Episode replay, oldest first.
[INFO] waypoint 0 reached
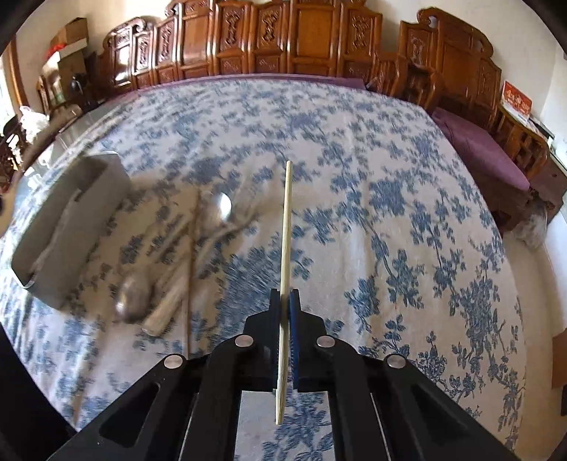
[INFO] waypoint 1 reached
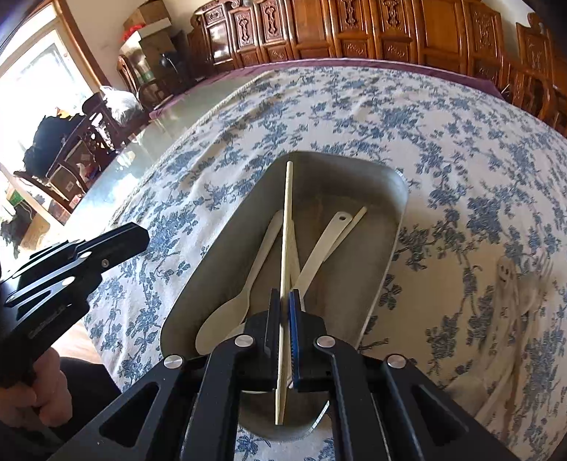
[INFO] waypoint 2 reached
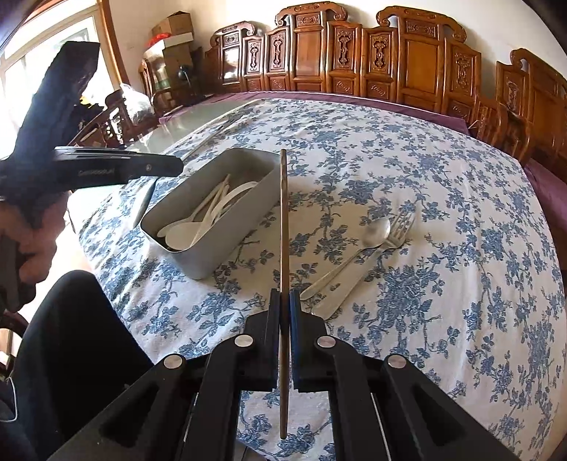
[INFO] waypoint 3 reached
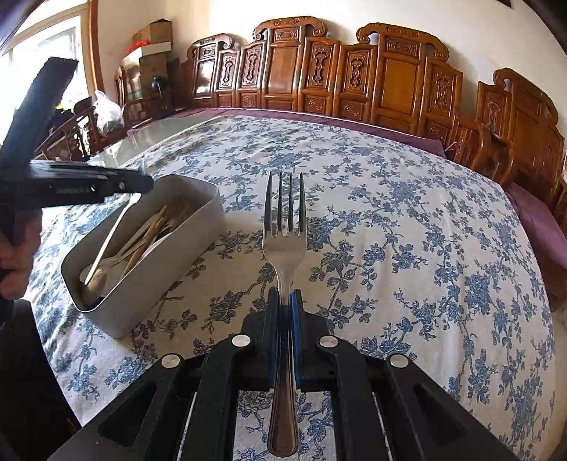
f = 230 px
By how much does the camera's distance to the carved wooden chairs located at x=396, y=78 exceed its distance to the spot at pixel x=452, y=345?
around 741 mm

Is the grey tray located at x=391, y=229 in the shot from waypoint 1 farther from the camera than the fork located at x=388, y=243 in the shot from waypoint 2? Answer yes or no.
no

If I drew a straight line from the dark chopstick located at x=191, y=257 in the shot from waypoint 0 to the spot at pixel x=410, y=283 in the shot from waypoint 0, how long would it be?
around 201 mm

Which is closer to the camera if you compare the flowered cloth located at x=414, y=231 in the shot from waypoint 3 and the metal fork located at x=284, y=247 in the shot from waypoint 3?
the metal fork

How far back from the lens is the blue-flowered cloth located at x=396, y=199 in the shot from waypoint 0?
around 246 mm

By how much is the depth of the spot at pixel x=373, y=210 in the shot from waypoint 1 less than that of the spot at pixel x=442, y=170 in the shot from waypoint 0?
94 mm

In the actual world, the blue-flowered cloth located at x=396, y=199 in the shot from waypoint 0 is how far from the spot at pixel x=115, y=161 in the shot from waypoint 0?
around 349 mm

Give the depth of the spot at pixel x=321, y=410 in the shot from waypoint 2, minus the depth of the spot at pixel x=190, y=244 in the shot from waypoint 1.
-105 mm

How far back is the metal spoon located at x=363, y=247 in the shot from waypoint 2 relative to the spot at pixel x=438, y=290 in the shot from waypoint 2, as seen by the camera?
around 55 mm

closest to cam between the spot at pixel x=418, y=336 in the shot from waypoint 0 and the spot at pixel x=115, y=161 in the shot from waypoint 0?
the spot at pixel x=418, y=336 in the shot from waypoint 0

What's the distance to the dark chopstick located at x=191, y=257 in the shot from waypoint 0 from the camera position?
around 194 mm

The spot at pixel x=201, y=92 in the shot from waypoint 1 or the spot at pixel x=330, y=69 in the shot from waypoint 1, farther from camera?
the spot at pixel x=201, y=92 in the shot from waypoint 1

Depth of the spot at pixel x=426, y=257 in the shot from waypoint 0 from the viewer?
around 196 mm

